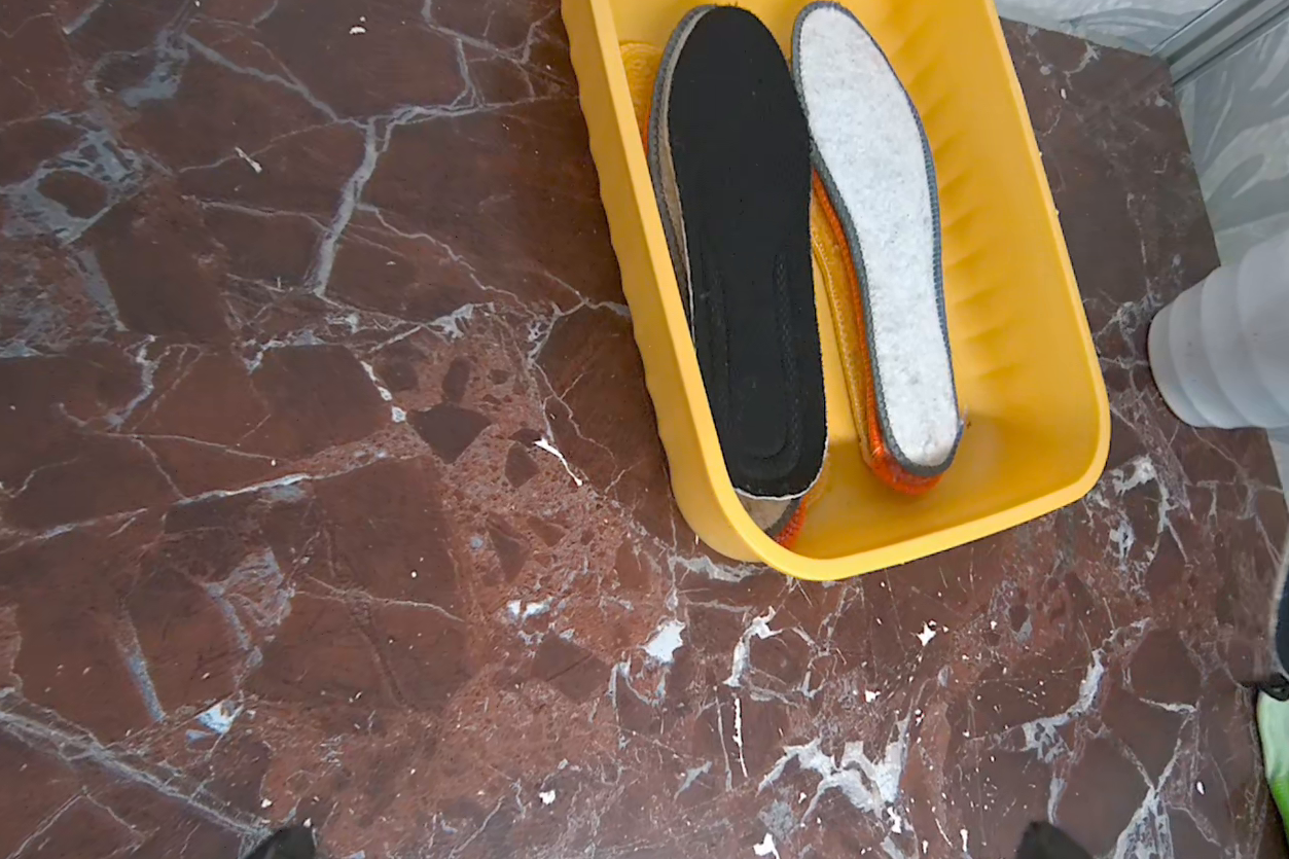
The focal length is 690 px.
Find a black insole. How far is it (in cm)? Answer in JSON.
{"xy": [739, 137], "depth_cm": 34.0}
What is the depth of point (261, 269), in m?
0.273
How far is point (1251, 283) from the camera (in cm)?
44.9
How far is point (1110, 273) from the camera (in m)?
0.518
